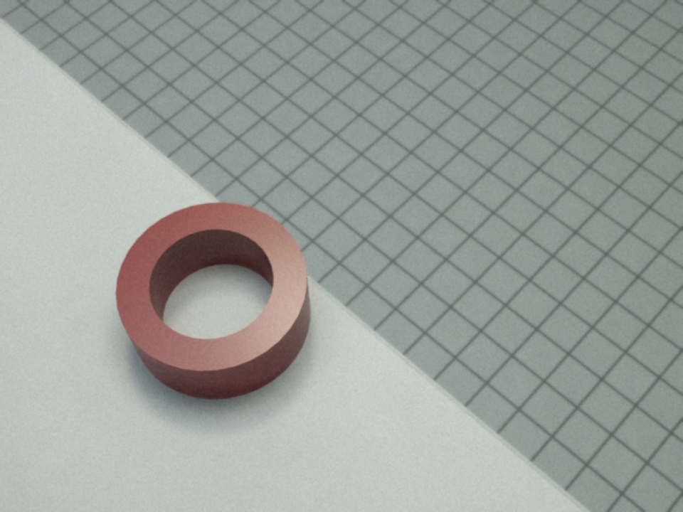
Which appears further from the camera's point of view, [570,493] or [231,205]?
[570,493]

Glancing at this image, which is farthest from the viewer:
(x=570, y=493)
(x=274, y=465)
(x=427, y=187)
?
(x=427, y=187)

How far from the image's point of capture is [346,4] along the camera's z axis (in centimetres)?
143.3

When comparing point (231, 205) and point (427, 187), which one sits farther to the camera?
point (427, 187)

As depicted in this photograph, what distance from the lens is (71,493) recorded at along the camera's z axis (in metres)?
0.230

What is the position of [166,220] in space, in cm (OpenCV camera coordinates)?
(-4.7, -1.0, 24.7)

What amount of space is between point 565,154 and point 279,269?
1101 millimetres

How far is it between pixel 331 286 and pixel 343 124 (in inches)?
10.30

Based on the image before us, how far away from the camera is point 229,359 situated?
22.7cm

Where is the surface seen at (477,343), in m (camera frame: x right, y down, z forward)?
(0.168, 0.107, 1.141)

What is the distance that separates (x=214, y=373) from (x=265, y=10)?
127.4 cm

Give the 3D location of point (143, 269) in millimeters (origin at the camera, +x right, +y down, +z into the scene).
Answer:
(-51, 3, 240)

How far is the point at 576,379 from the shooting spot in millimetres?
1115

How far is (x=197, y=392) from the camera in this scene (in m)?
0.239

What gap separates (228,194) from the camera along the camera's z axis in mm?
1260

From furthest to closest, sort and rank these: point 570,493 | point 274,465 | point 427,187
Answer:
point 427,187 → point 570,493 → point 274,465

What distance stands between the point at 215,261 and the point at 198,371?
0.143ft

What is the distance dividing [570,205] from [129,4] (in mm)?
744

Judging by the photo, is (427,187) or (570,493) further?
(427,187)

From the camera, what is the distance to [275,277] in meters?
0.238

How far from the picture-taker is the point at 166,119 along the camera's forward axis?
132.7 cm

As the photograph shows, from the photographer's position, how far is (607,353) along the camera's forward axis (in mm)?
1131
